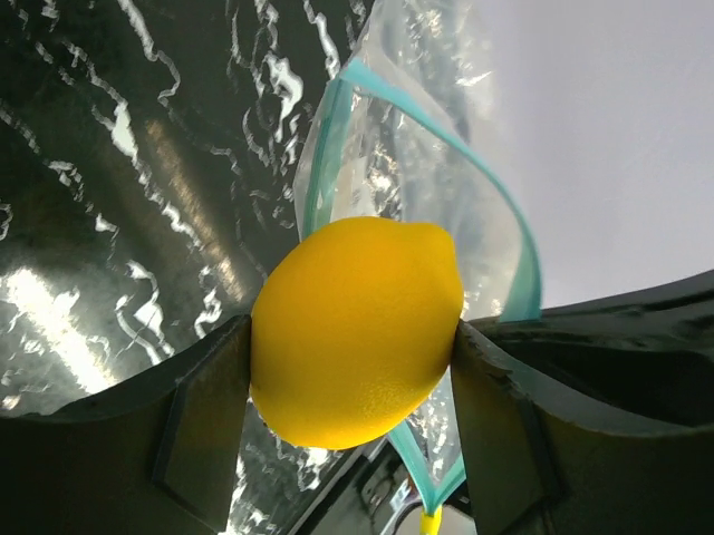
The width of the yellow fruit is 61 millimeters.
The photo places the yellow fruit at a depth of 123 millimeters.
